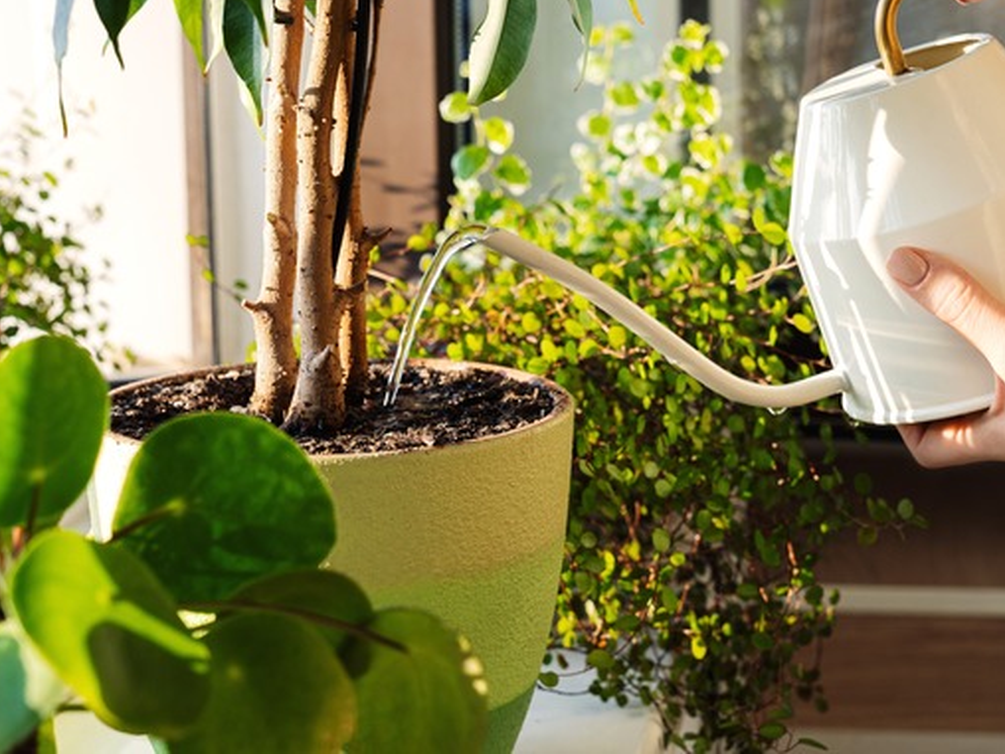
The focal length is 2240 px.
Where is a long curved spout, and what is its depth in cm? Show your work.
Pixel: (663, 333)
Edges: (481, 238), (818, 400)
Size in pixels = √((818 - 481)² + (400 - 238)²) = 374 px
True size ≈ 15.9 cm
Depth = focal length · true size / size in pixels = 2240 · 15.9 / 374 = 95.2 cm
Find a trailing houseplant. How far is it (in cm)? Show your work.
Pixel: (651, 428)
Edges: (598, 30), (752, 749)
Size in pixels = √((752 - 598)² + (749 - 30)²) = 735 px
True size ≈ 38.6 cm
Depth = focal length · true size / size in pixels = 2240 · 38.6 / 735 = 117.6 cm
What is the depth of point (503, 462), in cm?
89.0
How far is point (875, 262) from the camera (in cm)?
90.6
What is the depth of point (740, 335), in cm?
117.2
